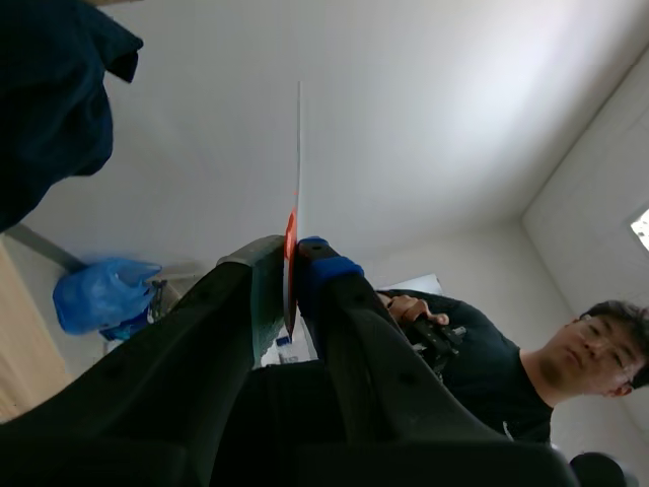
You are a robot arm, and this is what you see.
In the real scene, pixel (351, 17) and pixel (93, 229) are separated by 1.3 m, point to point.
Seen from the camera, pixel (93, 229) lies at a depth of 1.6 m.
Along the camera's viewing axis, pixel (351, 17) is 1.1 m out.
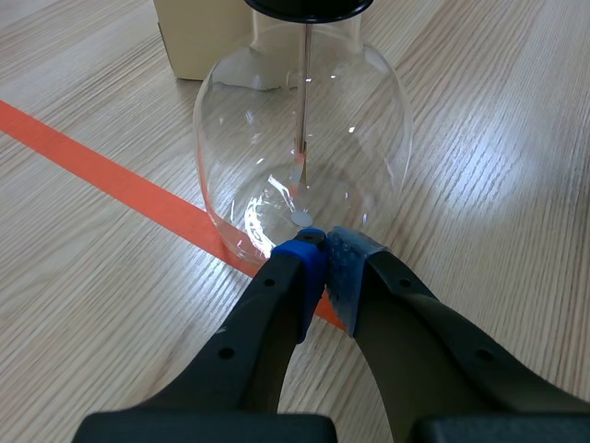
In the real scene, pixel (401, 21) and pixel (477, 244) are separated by 0.2 m, point to point.
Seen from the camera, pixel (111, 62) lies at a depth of 0.3 m.
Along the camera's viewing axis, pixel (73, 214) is 0.2 m out.
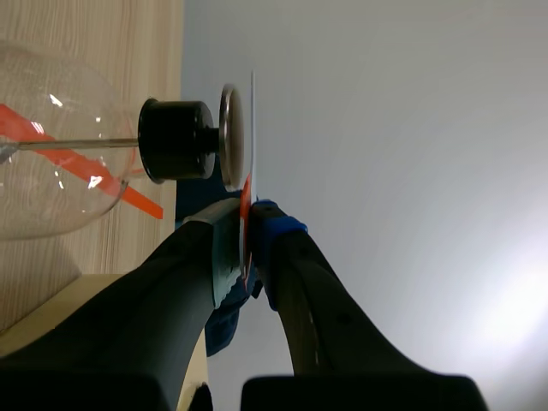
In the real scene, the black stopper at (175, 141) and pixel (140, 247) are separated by 0.3 m, point to point.
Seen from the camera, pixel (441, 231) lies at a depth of 1.3 m.
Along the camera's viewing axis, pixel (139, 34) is 0.4 m out.
